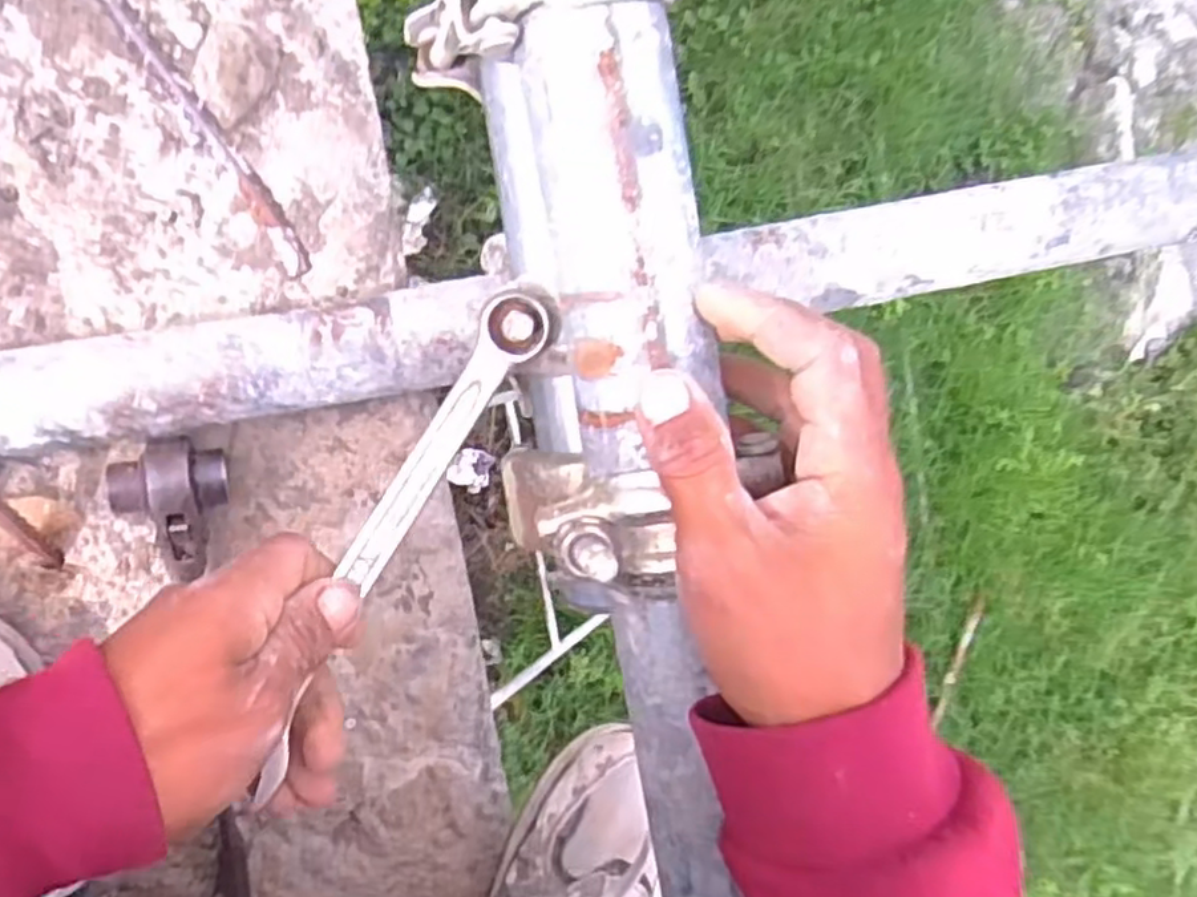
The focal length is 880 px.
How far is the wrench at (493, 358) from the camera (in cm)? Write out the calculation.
Edges: (551, 303), (250, 803)
Actual span across the view ≈ 20.3 cm
Apparent span = √((551 - 250)² + (803 - 303)²) = 584 px
Distance = focal length × actual span / apparent span = 880 × 20.3 / 584 = 30.6 cm
